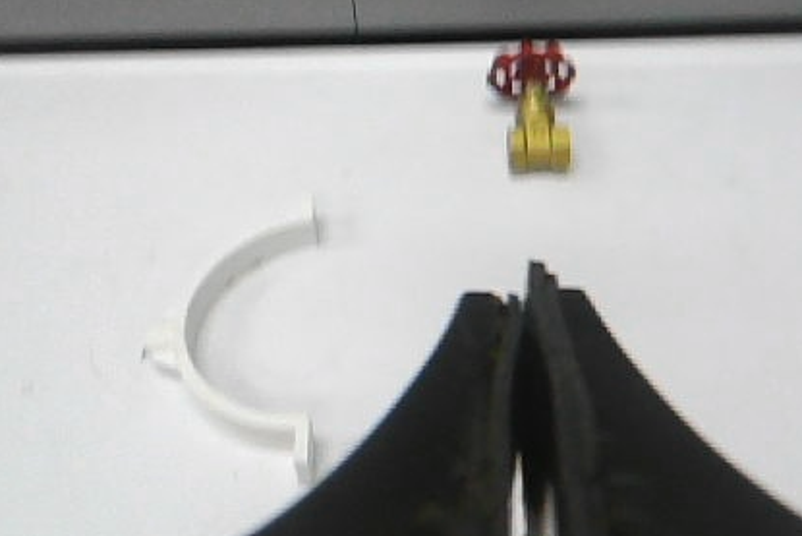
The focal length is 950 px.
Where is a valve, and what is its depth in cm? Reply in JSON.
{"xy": [532, 76], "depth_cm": 54.8}
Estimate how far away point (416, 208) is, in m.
0.507
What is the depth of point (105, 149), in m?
0.537
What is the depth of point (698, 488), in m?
0.074
